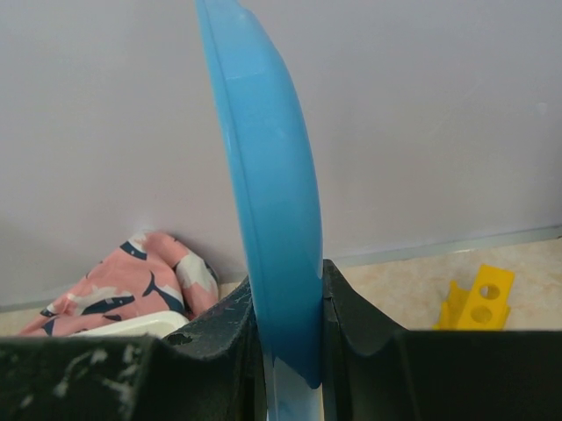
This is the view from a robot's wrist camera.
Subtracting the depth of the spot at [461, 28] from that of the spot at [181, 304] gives 22 cm.
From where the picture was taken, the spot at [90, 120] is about 50 cm away.
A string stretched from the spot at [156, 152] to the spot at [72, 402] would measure 53 cm.
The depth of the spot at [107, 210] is 62 cm.
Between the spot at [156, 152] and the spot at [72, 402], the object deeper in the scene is the spot at [156, 152].
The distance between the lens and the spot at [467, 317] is 41 cm.
